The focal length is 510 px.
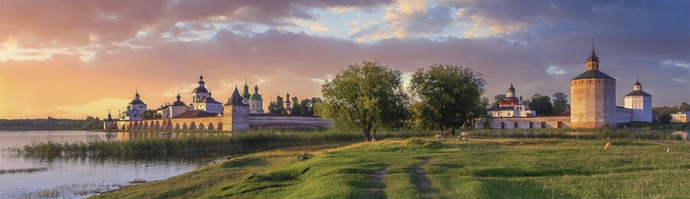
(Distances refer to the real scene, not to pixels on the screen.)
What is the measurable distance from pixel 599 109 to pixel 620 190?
187 feet

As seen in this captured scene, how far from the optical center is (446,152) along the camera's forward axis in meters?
21.8

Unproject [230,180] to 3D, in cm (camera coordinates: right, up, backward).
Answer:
(-424, -299, -1877)

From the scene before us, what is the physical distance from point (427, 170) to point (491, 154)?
5.68m

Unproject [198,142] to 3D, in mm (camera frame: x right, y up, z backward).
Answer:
(-11341, -3364, -39375)

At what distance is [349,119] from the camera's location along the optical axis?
37.5 meters

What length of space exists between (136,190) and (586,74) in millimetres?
60446

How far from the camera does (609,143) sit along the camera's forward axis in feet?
85.8

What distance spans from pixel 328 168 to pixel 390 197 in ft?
19.4

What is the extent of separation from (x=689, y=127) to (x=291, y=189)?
241ft

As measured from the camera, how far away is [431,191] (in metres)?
11.4

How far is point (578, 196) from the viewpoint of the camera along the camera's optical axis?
10.6 metres

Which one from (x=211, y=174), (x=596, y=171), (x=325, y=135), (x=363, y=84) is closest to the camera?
(x=596, y=171)

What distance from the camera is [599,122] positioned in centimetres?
6206

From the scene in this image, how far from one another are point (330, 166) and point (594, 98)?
55656 mm

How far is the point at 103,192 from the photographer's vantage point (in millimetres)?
17844

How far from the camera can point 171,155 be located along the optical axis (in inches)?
1358

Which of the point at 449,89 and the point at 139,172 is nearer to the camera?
the point at 139,172

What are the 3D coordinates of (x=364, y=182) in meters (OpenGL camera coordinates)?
(0.50, -2.12, -12.95)

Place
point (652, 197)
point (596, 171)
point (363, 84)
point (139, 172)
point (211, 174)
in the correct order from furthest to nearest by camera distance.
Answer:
point (363, 84) > point (139, 172) > point (211, 174) > point (596, 171) > point (652, 197)

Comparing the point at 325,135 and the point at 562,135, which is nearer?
the point at 562,135

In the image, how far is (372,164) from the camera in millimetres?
16938

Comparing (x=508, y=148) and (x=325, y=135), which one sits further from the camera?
(x=325, y=135)
